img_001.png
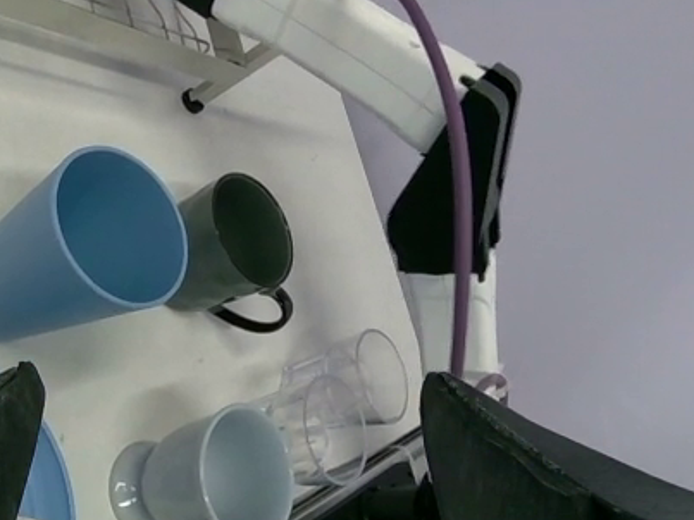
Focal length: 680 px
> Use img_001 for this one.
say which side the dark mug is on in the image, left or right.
Left
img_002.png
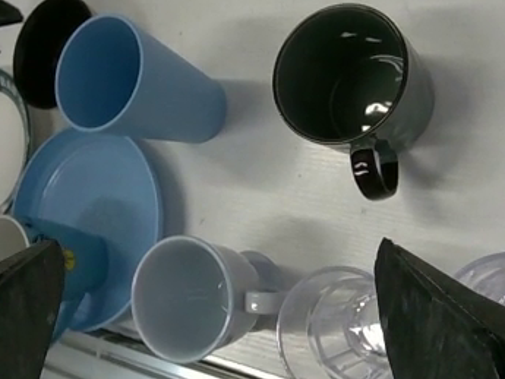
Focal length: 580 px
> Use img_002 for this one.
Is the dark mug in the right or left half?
Right
